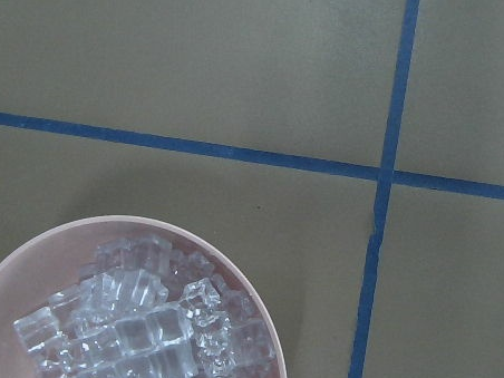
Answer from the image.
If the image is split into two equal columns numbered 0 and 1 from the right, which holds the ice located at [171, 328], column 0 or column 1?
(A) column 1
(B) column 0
A
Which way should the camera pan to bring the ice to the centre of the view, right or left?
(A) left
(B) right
A
